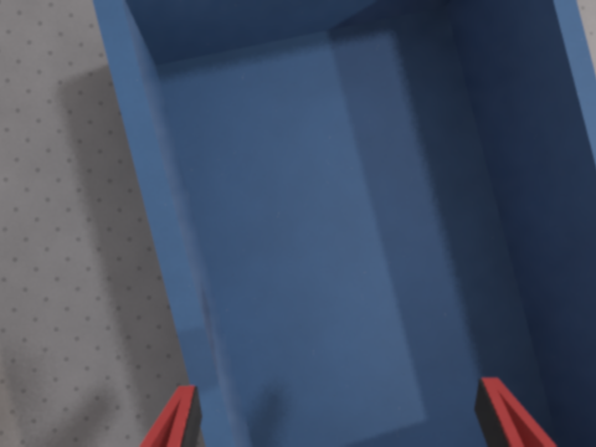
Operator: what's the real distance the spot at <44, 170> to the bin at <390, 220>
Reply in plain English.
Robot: The vector from the spot at <44, 170> to the bin at <390, 220> has a length of 14.6 centimetres.
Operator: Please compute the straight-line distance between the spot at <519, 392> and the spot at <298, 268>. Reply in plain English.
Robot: Going straight from the spot at <519, 392> to the spot at <298, 268> covers 11.4 centimetres.
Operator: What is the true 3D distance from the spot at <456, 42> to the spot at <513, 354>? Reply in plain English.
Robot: The straight-line distance between the spot at <456, 42> and the spot at <513, 354> is 14.2 centimetres.
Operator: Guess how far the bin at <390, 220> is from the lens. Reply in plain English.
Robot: The image puts the bin at <390, 220> at a depth of 23.0 centimetres.
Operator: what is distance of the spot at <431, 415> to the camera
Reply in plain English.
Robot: Measured from the camera, the spot at <431, 415> is 22.9 centimetres away.
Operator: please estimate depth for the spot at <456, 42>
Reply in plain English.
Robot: The spot at <456, 42> lies at roughly 23.6 centimetres from the camera.
